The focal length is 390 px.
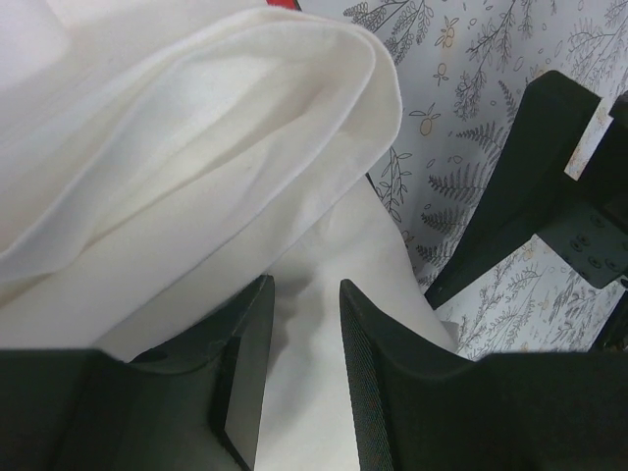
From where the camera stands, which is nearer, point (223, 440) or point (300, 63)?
point (223, 440)

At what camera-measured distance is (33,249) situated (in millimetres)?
97

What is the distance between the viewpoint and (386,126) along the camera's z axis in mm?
148

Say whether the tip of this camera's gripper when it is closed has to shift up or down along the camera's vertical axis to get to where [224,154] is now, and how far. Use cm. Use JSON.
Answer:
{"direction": "up", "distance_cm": 4.6}

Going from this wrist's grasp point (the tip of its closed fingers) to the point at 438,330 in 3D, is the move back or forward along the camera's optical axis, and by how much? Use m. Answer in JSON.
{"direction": "forward", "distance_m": 0.037}

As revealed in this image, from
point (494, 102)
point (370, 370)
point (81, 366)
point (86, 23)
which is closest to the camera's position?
point (81, 366)

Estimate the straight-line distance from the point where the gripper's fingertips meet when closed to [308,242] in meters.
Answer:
0.02

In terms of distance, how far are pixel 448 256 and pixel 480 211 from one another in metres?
0.06

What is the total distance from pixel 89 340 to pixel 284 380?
7.9 centimetres

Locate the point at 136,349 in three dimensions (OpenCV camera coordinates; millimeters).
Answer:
(-53, 35, 121)

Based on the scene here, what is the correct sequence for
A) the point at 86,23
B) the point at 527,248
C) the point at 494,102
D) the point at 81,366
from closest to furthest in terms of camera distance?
the point at 81,366, the point at 86,23, the point at 494,102, the point at 527,248

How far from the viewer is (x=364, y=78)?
5.48 inches

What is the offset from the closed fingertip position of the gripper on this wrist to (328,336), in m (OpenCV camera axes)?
(0.011, 0.024, 0.018)

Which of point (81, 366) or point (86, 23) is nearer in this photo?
point (81, 366)

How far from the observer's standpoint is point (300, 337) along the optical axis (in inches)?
6.31

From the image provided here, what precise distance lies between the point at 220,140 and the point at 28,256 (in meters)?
0.06

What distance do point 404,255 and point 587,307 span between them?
33.9cm

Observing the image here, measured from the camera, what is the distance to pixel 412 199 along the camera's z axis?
0.20 meters

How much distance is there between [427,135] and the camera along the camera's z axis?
189 mm

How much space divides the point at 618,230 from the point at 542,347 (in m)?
0.25

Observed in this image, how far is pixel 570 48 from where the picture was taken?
0.25 meters

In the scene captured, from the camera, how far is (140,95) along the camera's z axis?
104 millimetres

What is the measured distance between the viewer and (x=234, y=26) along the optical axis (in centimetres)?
11.4

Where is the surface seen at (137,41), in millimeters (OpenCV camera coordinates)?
(-47, -55, 105)

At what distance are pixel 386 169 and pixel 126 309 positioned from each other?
12.4cm

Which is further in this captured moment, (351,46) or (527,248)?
(527,248)

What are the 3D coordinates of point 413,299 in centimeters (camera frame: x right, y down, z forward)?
(5.1, 2.9, 18.1)
